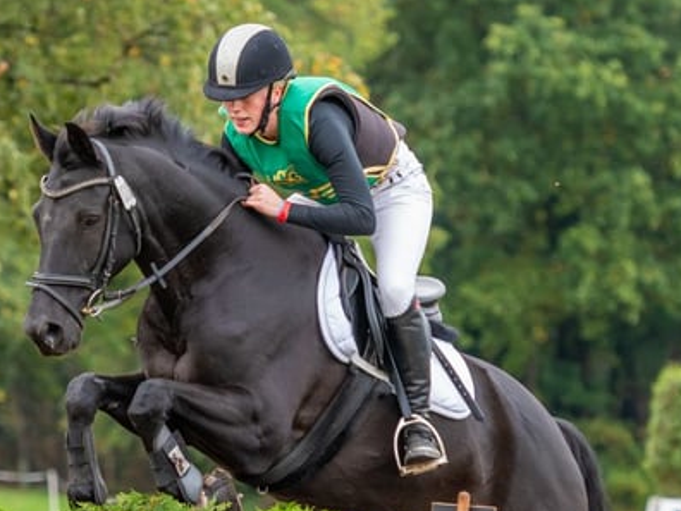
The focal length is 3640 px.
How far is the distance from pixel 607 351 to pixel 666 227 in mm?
5190

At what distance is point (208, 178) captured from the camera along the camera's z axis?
1283 cm

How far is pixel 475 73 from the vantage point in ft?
218

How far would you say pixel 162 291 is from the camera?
41.5ft

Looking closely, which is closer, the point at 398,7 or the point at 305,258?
the point at 305,258

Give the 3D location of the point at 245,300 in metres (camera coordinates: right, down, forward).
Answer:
(-0.33, 0.15, 12.57)

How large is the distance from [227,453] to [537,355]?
57461 mm

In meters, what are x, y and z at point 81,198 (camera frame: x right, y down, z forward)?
(-0.86, -0.19, 12.07)

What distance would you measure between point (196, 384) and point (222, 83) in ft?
3.40

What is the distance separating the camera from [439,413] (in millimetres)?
13232

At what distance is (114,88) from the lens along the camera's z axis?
30546 millimetres

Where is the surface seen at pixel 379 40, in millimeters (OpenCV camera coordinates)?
(653, -3631, 61616)

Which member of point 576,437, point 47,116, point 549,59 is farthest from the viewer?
point 549,59

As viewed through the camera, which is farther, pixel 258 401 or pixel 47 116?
pixel 47 116

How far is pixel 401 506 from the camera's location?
13214 mm

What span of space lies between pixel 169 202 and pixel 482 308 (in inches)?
2079

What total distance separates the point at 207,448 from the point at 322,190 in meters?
1.18

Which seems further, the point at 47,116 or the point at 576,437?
the point at 47,116

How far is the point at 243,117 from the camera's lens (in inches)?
490

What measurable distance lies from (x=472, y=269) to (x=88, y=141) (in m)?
55.6

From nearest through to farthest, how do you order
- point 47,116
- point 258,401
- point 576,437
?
point 258,401
point 576,437
point 47,116

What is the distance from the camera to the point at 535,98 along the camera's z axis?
211 feet

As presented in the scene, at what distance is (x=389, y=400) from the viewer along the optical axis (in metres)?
13.0
